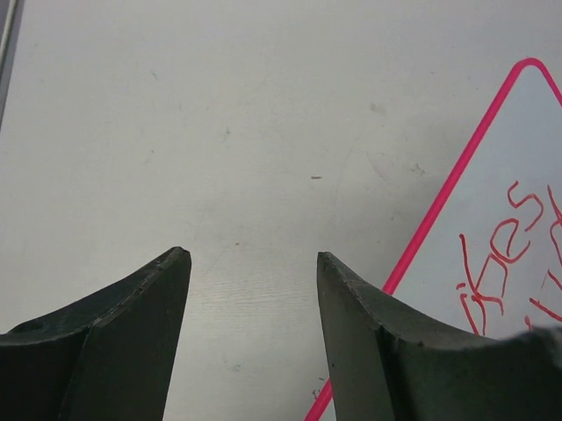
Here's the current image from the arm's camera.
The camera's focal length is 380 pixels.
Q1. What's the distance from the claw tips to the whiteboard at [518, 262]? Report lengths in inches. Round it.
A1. roughly 9 in

